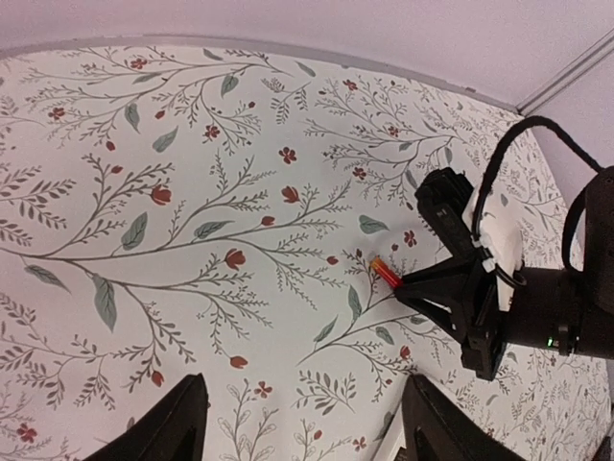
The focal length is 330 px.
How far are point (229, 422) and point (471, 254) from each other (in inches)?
8.04

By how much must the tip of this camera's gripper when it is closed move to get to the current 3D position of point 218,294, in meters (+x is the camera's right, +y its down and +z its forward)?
(-0.061, -0.005, 0.129)

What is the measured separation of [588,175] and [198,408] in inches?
31.37

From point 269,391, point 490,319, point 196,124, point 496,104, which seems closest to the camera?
point 490,319

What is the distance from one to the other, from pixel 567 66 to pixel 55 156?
871 mm

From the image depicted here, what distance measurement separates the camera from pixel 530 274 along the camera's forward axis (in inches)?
7.29

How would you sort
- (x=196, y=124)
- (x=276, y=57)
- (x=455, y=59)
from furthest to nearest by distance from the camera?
(x=455, y=59) → (x=276, y=57) → (x=196, y=124)

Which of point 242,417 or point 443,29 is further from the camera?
point 443,29

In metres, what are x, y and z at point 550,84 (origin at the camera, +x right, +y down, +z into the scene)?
(0.551, -0.318, 0.544)

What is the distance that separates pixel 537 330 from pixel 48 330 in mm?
320

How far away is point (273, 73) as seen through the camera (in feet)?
1.056

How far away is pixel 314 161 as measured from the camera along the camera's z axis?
0.298 meters

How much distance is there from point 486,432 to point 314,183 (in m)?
0.319

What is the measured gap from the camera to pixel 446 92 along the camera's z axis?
1.505ft

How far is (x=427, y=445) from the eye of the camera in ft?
0.245

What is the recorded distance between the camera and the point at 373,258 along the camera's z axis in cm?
28.4

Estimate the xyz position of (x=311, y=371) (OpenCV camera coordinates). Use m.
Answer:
(0.005, 0.107, 0.226)

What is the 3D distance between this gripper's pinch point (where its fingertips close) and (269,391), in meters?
0.135

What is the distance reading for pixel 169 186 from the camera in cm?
23.5

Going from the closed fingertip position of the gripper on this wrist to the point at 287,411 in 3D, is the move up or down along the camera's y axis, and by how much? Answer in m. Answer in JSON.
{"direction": "down", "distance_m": 0.079}

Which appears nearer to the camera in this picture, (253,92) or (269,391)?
(269,391)

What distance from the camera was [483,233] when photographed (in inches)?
6.49

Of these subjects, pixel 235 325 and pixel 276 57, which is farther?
pixel 276 57

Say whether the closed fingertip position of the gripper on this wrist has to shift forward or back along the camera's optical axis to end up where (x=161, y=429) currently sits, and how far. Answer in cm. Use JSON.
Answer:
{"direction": "back", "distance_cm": 3.1}

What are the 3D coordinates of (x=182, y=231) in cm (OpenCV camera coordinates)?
(-8.8, 0.4, 22.7)

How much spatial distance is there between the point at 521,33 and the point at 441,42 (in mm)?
164

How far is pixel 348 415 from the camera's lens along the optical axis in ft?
0.734
